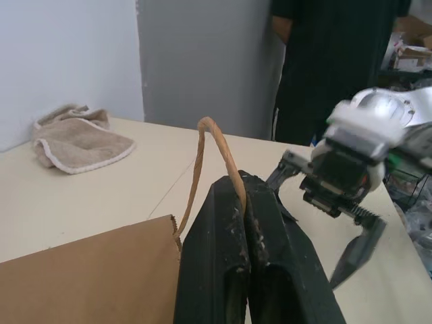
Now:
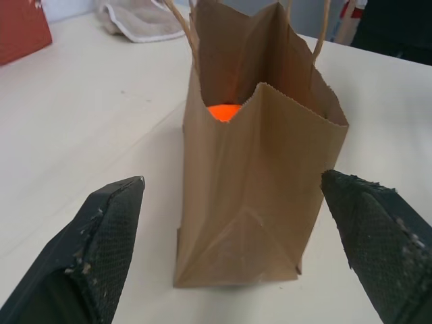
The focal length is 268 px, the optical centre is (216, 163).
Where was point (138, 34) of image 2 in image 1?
[75, 164]
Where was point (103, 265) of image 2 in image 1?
on the gripper
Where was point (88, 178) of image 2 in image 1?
out of view
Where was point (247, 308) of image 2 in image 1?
out of view
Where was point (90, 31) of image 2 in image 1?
[23, 166]
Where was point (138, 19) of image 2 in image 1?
[76, 148]
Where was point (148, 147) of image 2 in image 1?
out of view
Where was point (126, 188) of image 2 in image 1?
on the gripper
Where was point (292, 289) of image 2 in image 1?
out of view
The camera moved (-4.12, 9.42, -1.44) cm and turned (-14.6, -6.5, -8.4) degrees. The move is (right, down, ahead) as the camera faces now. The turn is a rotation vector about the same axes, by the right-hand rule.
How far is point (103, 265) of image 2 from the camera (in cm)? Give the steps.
Same point in image 1: it moves with the camera, so can't triangulate
Depth ~ 6.5 cm
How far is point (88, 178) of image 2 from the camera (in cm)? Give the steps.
Same point in image 1: out of view, so can't triangulate
Depth ~ 27.4 cm
